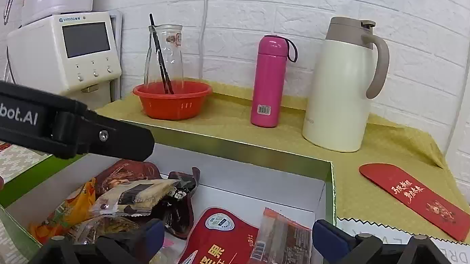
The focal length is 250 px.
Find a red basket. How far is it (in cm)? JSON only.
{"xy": [160, 106], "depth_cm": 50.4}
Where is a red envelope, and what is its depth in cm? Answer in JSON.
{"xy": [390, 178], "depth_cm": 37.2}
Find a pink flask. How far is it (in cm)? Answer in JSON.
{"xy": [273, 54], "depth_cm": 48.2}
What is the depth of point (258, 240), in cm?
20.9
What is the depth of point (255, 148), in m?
0.272
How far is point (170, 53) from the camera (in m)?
0.510
